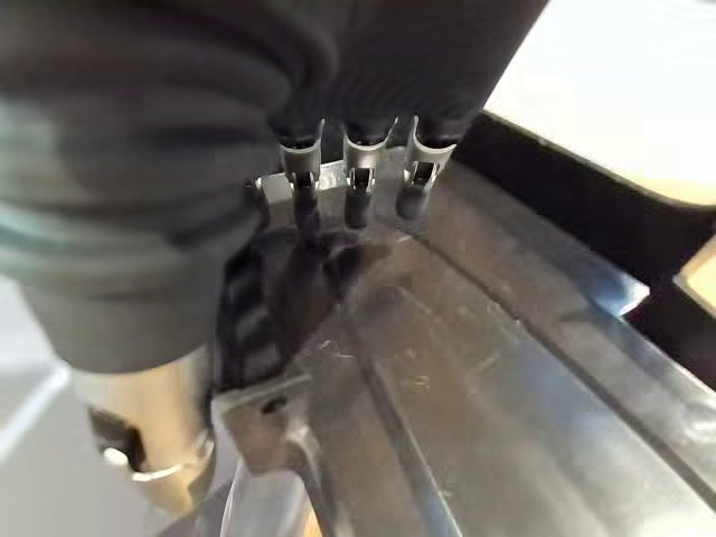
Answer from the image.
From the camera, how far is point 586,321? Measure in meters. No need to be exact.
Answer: 0.16m
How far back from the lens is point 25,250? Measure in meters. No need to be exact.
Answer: 0.05m
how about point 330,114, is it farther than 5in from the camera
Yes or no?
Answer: No
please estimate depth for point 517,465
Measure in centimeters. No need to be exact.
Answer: 12cm
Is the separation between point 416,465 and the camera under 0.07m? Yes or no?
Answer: No
